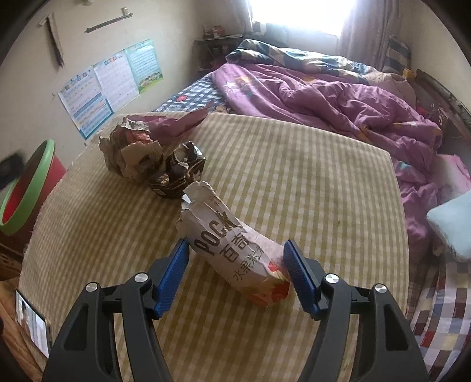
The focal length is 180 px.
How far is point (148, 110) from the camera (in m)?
1.732
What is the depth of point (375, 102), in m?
0.638
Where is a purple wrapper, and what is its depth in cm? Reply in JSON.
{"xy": [177, 125], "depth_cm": 20.8}
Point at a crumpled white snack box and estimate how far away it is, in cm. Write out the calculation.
Position in the image: (235, 250)
Edge pixels: (213, 268), (249, 227)
Size in the image = sqrt((249 - 213)^2 + (268 - 227)^2) = 55 px
True size: about 3.6 cm
Distance from the camera = focal length * true size / size in the image = 180 * 3.6 / 55 = 11.8 cm
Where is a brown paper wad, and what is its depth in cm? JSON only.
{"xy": [132, 156], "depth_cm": 16.0}
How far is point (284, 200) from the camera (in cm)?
16.9
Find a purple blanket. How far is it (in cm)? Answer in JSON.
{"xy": [324, 97], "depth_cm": 66.6}
